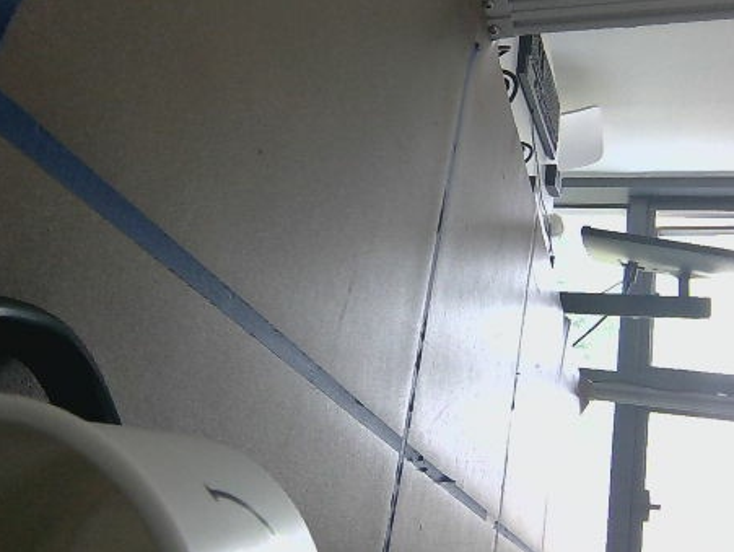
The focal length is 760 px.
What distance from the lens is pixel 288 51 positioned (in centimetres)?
33.1

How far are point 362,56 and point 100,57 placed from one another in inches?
8.50

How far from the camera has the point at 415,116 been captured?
50.6cm

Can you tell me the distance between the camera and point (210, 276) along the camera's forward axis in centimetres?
28.0

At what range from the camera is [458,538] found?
0.682 metres

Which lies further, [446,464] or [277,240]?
[446,464]

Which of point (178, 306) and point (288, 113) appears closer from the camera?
point (178, 306)

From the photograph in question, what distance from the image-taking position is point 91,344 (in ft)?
0.726

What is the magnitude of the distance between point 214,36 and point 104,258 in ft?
0.326

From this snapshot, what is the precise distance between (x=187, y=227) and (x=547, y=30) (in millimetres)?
476

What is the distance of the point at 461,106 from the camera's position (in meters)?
0.614

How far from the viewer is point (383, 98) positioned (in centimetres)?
44.7

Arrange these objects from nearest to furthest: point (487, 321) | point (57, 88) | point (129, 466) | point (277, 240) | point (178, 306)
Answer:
point (129, 466) < point (57, 88) < point (178, 306) < point (277, 240) < point (487, 321)

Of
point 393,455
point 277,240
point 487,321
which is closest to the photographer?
point 277,240

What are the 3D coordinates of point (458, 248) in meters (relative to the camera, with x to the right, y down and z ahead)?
(0.075, -0.023, 0.631)

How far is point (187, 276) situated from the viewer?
0.873ft

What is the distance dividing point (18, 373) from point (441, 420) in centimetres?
44.9

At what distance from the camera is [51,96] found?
0.656 ft

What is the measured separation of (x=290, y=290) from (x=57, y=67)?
16.5 centimetres

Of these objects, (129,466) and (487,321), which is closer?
(129,466)

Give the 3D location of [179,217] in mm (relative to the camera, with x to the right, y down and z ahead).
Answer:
(-65, -20, 260)

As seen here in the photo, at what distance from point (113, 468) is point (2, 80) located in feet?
0.367

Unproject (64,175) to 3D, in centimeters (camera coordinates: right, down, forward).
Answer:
(-8.5, -2.8, 20.6)
